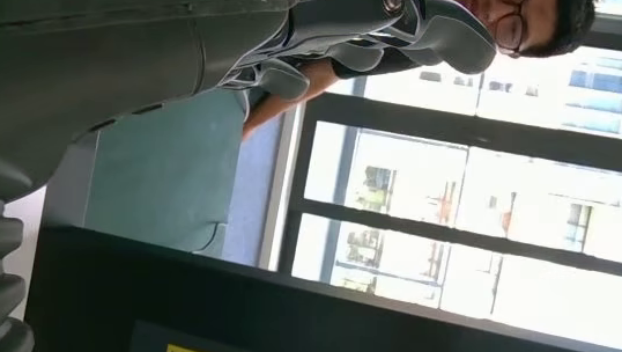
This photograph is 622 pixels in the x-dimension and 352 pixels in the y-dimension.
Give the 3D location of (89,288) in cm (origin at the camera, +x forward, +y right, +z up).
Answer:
(35.1, -14.8, -7.6)

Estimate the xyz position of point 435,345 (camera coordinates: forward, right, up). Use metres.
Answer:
(0.287, 0.074, -0.100)

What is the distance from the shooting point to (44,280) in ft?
1.183

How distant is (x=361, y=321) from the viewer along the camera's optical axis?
0.985ft

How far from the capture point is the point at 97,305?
349mm

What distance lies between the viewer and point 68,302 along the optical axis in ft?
1.165

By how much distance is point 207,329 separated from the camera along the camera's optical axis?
1.071ft

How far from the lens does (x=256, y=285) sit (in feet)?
1.049

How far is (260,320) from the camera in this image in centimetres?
31.7

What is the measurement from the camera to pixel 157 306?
0.337 m

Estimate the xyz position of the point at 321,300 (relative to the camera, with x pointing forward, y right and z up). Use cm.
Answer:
(30.8, 0.7, -7.7)

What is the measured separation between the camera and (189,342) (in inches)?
12.98
